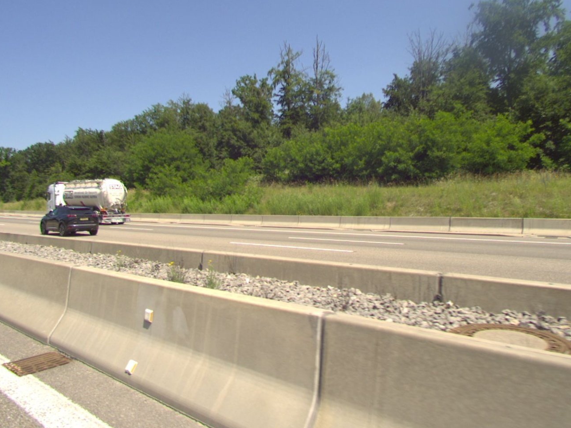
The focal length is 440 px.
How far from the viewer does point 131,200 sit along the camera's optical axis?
3568 cm

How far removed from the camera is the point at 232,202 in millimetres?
41918

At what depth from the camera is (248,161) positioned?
52853 mm

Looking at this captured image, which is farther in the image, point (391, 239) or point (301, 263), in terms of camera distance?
point (391, 239)

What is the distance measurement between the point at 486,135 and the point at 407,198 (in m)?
10.4

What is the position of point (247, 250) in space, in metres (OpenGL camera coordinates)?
(-1.29, -1.21, -15.25)

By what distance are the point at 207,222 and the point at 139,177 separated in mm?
38877

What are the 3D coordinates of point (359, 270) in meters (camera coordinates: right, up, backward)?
(1.68, -1.24, -10.13)

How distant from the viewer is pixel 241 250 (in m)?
14.9

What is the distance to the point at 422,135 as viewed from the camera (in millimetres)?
45341

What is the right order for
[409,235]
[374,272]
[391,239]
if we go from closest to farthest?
[374,272]
[391,239]
[409,235]

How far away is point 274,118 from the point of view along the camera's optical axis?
79.1m

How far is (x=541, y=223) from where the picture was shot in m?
20.7

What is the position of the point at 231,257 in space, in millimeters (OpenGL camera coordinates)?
(-1592, -1237, -13150)

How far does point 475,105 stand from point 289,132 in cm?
3569

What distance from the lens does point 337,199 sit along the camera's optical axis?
33.8m

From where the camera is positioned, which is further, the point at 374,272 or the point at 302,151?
the point at 302,151

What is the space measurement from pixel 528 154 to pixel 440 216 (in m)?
12.2

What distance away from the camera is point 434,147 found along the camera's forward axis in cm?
3759

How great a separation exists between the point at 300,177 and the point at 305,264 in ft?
117

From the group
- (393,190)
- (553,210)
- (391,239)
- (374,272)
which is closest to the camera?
(374,272)

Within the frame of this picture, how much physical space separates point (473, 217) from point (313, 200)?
12126 mm

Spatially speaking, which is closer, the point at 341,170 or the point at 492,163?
the point at 492,163
